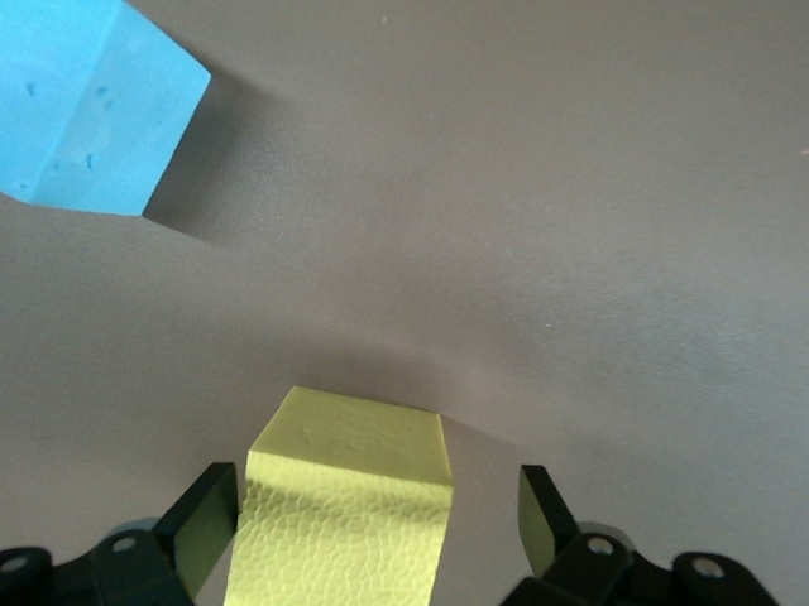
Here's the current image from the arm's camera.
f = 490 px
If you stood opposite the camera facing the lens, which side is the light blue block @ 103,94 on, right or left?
right
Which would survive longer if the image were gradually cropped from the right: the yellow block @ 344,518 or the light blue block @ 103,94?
the light blue block
